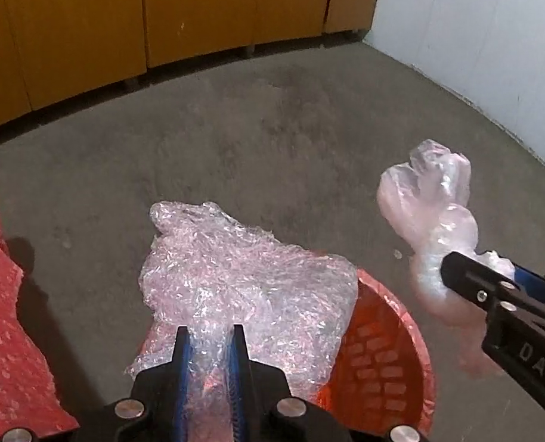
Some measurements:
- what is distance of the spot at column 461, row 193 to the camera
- 6.8 inches.
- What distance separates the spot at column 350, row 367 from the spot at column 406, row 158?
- 30.1 inches.
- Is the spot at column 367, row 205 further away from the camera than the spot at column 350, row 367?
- Yes.
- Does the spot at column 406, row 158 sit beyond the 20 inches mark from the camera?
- Yes.
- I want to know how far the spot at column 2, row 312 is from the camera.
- 12.0 inches.
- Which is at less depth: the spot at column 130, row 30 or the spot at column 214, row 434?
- The spot at column 214, row 434.
